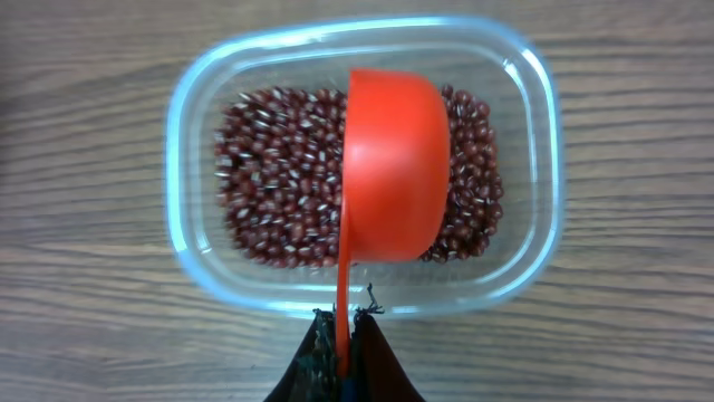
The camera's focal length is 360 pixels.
- I need to know: is pixel x=216, y=97 nearer the camera than pixel x=140, y=76 is?
[1] Yes
[2] No
- [1]
- I'm wondering how far pixel x=328, y=203 is from pixel x=485, y=189.
[1] 33.2 cm
[2] 12.2 cm
[3] 7.4 cm
[4] 20.2 cm
- [3]
- Find the depth of pixel x=664, y=251.
[1] 19.2 cm
[2] 41.0 cm
- [1]
- how far between pixel x=140, y=76 and pixel x=695, y=275
[1] 34.6 cm
[2] 9.8 cm
[3] 18.4 cm
[4] 5.2 cm
- [1]
- How far does pixel x=216, y=97 sit from pixel x=664, y=251?
[1] 24.1 cm
[2] 11.0 cm
- [1]
- What's the depth to pixel x=485, y=189?
[1] 7.9 cm
[2] 17.0 cm
- [2]
- What depth does the camera see pixel x=328, y=203 at?
[1] 17.1 cm
[2] 31.7 cm
- [1]
